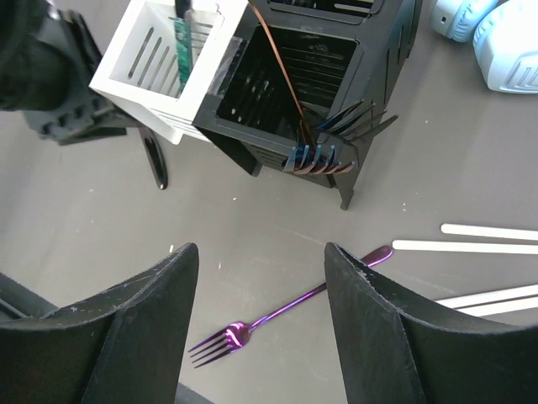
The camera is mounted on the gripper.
Is the white box at 135,76 less than 6 inches from the gripper's fingertips? Answer yes or no. No
From fingertips to the purple fork at 232,337, what's the distance? Tell me briefly. About 8.0 inches.
